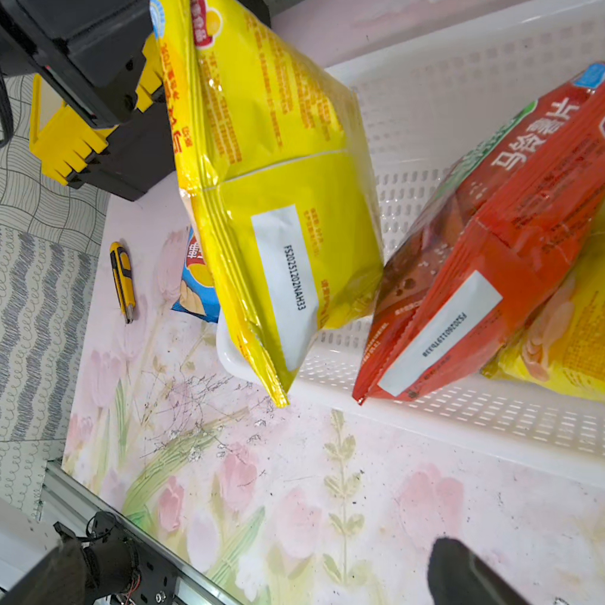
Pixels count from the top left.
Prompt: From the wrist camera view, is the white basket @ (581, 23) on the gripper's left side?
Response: No.

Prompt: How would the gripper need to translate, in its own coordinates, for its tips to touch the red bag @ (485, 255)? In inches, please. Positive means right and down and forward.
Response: +4.1, -1.5, +4.5

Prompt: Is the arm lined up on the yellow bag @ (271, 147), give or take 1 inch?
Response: No.

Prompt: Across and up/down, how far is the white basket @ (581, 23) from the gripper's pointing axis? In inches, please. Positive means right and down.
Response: +7.9, -5.4

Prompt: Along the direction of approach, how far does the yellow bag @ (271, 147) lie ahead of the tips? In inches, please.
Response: 4.6

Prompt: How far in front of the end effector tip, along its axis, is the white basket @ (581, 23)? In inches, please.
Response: 9.4

